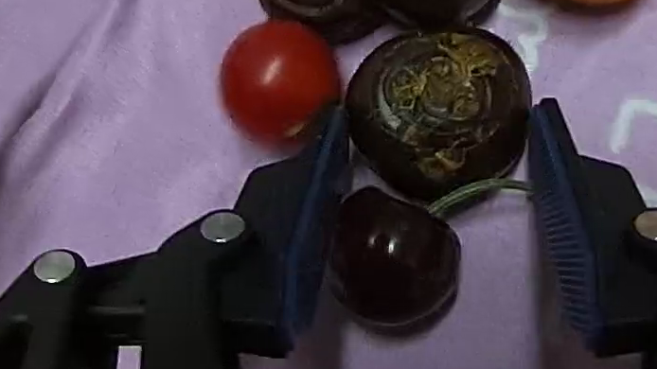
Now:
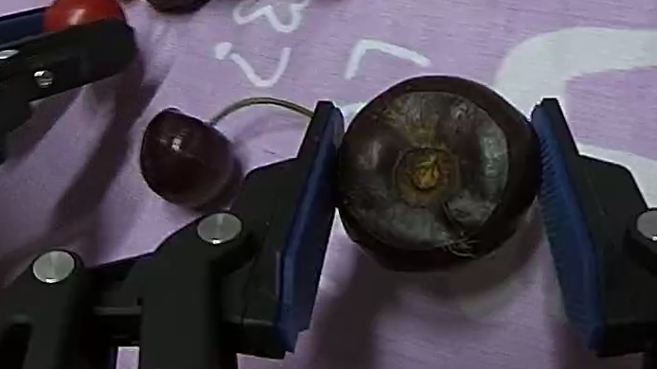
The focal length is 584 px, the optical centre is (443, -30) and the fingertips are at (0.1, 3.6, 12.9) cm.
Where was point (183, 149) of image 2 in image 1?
[401, 254]
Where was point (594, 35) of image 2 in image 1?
out of view
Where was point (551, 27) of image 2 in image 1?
out of view
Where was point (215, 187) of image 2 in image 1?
[434, 306]
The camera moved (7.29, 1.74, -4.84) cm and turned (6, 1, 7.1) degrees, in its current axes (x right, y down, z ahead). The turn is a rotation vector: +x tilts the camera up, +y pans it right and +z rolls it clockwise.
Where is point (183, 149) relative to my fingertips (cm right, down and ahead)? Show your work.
In image 1: (401, 254)
Lens distortion: too large to triangulate
Estimated depth ≈ 14.4 cm
Right of the camera ≈ -7.1 cm
Down from the camera ≈ 4.9 cm
From the fingertips = (right, down, depth) − fingertips = (-7.1, 4.9, 14.4) − (0.1, 3.6, 12.9) = (-7.2, 1.3, 1.5) cm
Is that point where the fingertips would close? no
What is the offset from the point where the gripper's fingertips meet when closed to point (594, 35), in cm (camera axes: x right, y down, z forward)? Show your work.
In image 1: out of view, so can't triangulate
Estimated depth ≈ 16.2 cm
Right of the camera = (x − centre x) × depth ÷ focal length = (594 − 443) × 16.2 ÷ 584 = 4.2 cm
Down from the camera = (y − centre y) × depth ÷ focal length = (35 − (-30)) × 16.2 ÷ 584 = 1.8 cm
From the fingertips = (right, down, depth) − fingertips = (4.2, 1.8, 16.2) − (0.1, 3.6, 12.9) = (4.1, -1.8, 3.3) cm
Is that point where the fingertips would close? no
